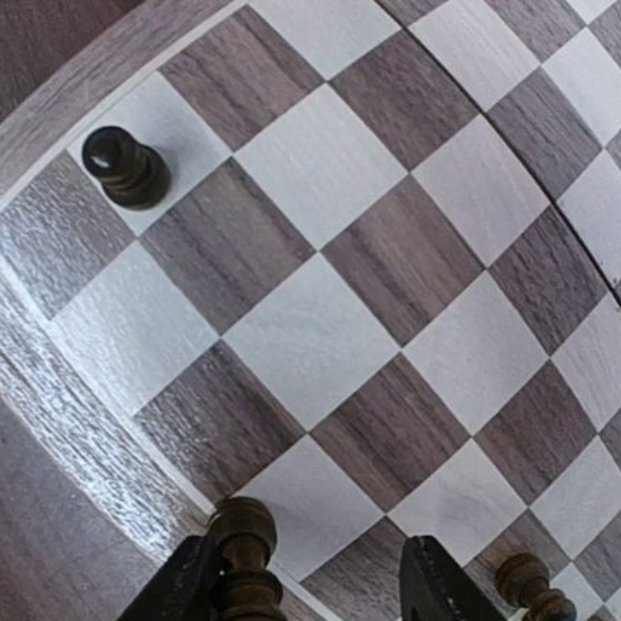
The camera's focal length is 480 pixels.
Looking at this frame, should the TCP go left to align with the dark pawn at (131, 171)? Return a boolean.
true
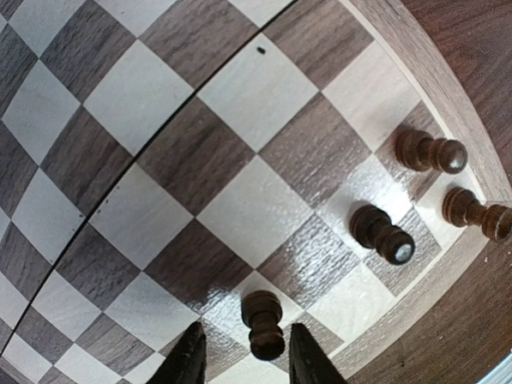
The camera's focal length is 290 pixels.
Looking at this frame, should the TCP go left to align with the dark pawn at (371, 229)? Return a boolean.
false
